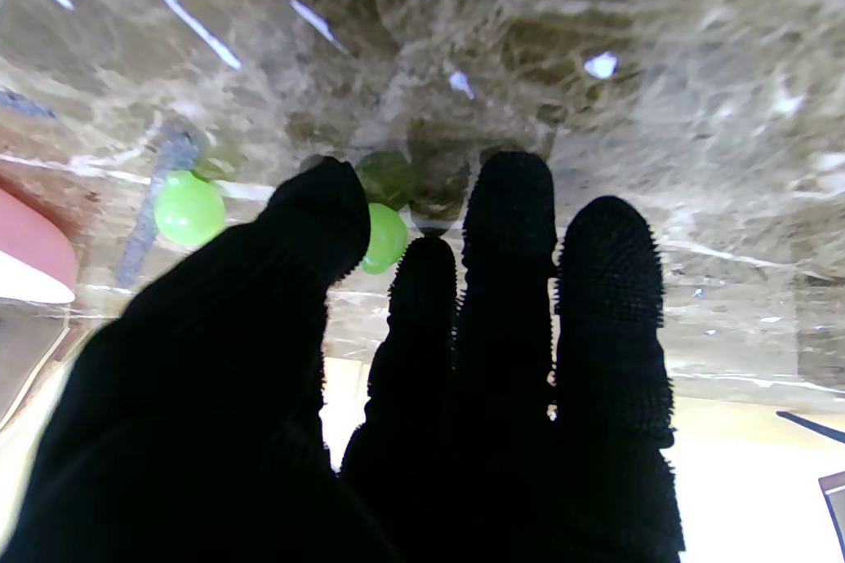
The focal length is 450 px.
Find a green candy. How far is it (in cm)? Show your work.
Location: (189, 205)
Opposite edges: (170, 239), (208, 183)
Size in the image = sqrt((208 - 170)^2 + (239 - 183)^2) = 68 px
Physical size: about 1.9 cm
Distance from the camera = focal length * physical size / size in the image = 450 * 1.9 / 68 = 12.6 cm
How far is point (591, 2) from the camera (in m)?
0.067
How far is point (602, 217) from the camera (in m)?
0.086
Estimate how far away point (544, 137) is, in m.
0.095
